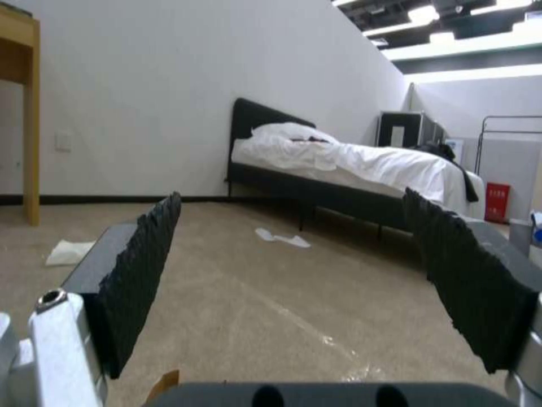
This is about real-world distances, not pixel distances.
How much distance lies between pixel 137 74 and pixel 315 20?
240.8 cm

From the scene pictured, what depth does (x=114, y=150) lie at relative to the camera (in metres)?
2.14

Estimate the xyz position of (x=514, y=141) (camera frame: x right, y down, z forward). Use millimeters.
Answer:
(4344, -853, 4940)

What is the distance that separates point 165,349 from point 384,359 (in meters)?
0.66

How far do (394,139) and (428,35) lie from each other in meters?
4.18

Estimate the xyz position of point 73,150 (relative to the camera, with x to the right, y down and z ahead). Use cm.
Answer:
(-141.5, -29.4, 195.8)

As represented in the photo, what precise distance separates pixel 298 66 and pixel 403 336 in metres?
2.98

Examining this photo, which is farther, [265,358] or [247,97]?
[247,97]

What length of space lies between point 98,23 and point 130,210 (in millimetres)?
1024

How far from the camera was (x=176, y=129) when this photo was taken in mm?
2486

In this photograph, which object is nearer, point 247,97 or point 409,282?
point 409,282

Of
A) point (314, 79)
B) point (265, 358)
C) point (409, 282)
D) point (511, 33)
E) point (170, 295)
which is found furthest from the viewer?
point (511, 33)

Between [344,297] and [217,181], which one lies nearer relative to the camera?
[344,297]

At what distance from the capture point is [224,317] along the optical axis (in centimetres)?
95.9

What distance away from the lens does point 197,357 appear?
2.494ft

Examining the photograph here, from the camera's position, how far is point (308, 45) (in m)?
3.57

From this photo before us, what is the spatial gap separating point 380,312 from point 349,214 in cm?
88.8

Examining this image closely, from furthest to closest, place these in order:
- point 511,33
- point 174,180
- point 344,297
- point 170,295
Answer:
1. point 511,33
2. point 174,180
3. point 344,297
4. point 170,295

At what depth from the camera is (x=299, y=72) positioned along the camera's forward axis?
11.504 feet

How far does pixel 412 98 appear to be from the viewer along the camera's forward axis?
6172 mm

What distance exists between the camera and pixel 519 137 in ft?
16.06

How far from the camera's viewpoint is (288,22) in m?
3.29

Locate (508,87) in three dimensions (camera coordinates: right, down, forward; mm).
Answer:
(4332, -1618, 5059)
